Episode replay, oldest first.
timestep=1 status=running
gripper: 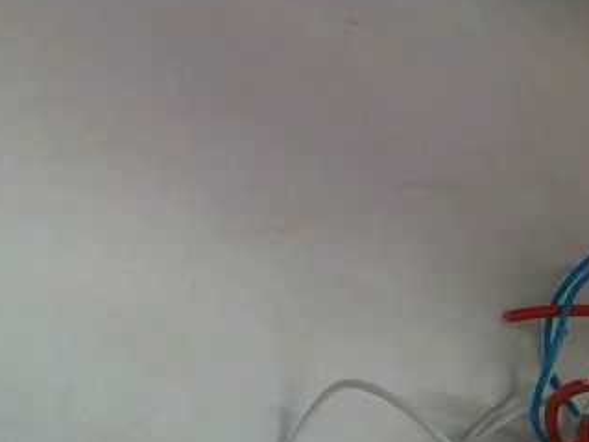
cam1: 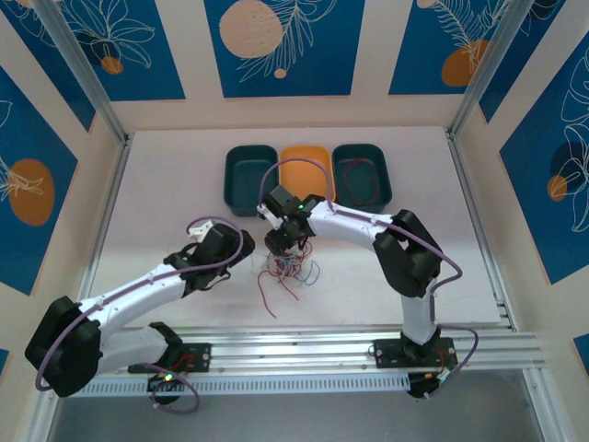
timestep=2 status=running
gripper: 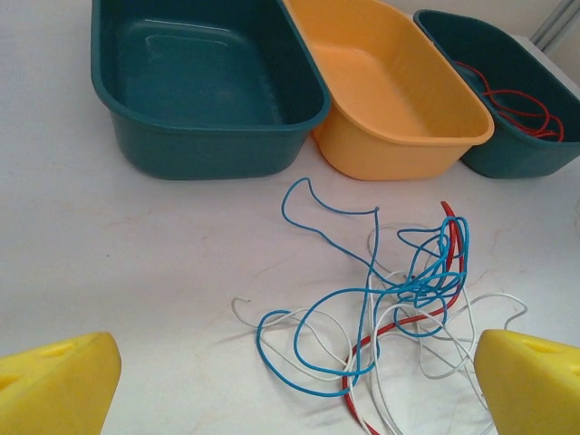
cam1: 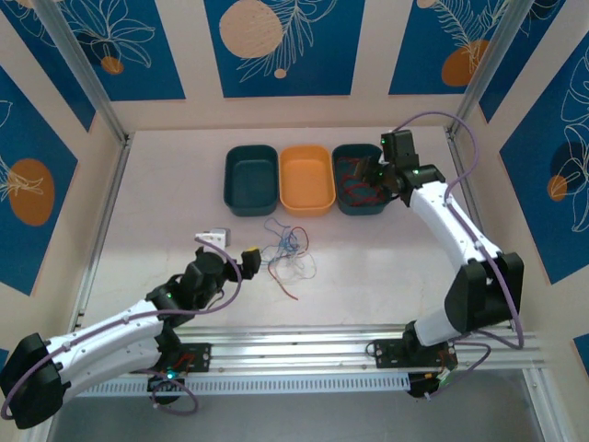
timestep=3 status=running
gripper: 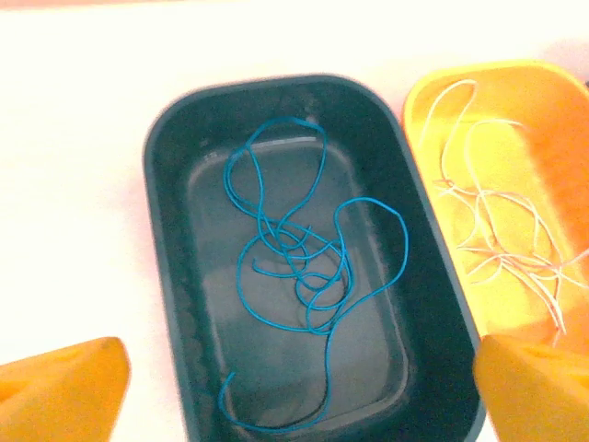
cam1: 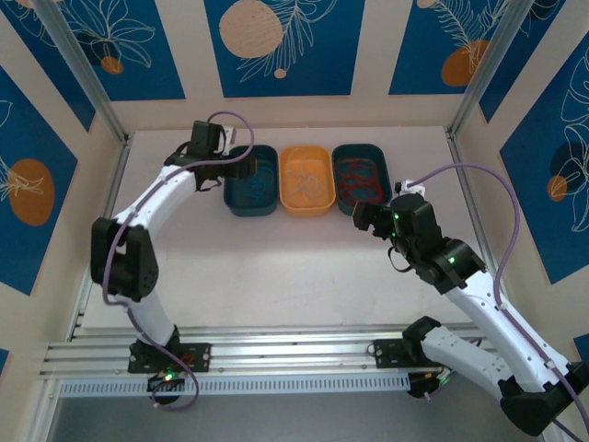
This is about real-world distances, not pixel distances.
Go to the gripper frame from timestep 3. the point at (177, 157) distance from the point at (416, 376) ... 22.3 cm
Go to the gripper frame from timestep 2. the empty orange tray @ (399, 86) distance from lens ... 42.6 cm
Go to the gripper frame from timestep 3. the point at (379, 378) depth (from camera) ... 25.1 cm
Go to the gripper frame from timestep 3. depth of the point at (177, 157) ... 24.4 cm
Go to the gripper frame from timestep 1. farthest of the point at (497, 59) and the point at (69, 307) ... The point at (497, 59)
